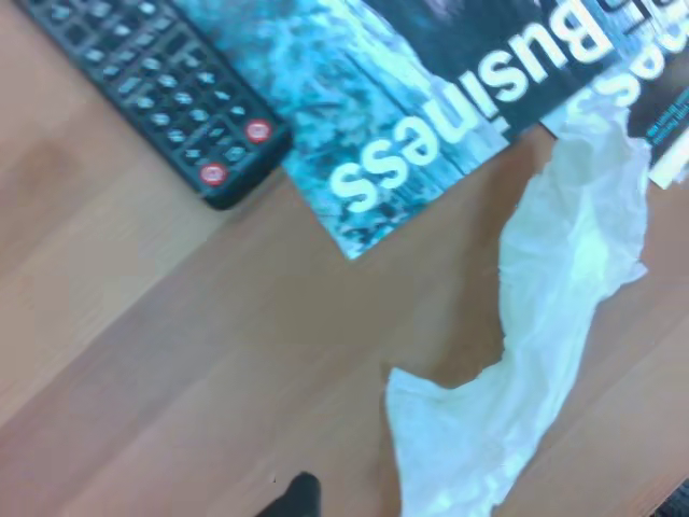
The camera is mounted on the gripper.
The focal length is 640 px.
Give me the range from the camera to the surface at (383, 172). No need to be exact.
0.29 m.

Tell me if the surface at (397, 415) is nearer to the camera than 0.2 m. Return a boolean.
False

